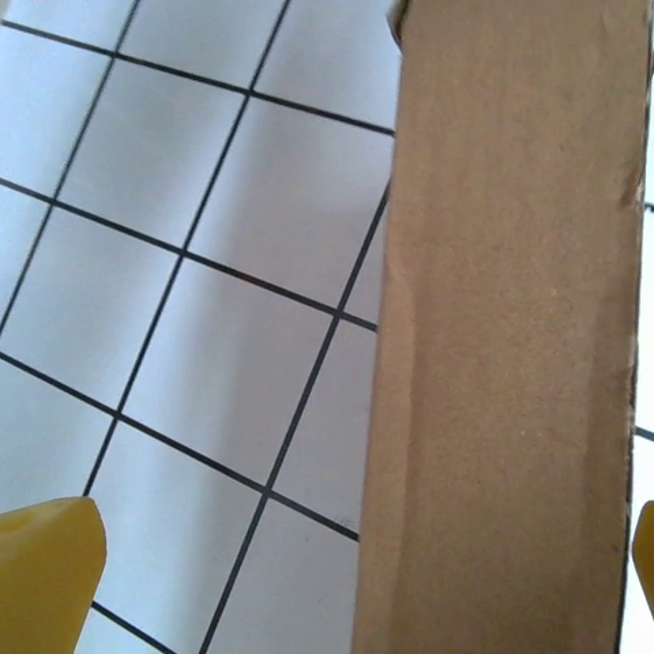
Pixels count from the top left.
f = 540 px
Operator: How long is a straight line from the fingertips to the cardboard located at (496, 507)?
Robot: Roughly 2.3 cm.
